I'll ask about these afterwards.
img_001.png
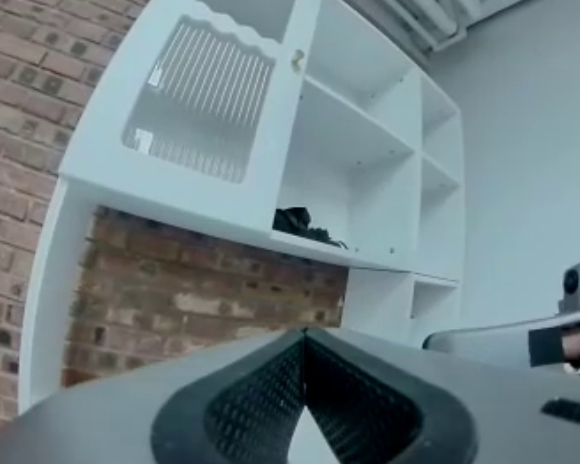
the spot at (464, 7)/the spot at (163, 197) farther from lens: the spot at (464, 7)
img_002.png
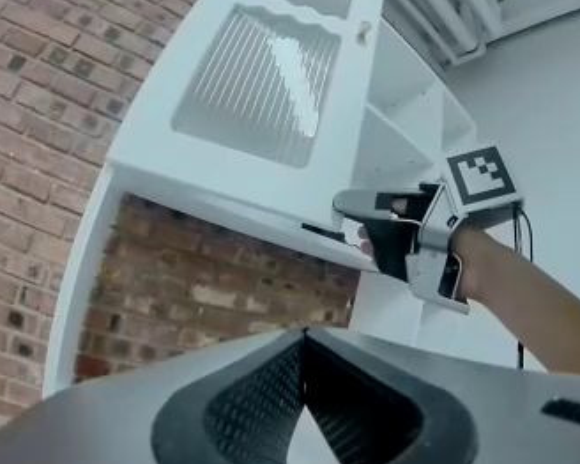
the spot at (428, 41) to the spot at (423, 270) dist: 177.9 centimetres
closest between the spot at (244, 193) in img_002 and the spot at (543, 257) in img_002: the spot at (244, 193) in img_002
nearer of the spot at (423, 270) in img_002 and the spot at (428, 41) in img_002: the spot at (423, 270) in img_002
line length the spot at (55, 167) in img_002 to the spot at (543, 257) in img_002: 162.2 centimetres
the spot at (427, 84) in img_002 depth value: 75.6 centimetres
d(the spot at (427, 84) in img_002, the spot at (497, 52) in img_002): 102.8 centimetres
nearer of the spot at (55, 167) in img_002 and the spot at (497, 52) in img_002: the spot at (55, 167) in img_002
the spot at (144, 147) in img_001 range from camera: 32.7 centimetres
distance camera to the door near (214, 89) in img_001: 37.8 centimetres
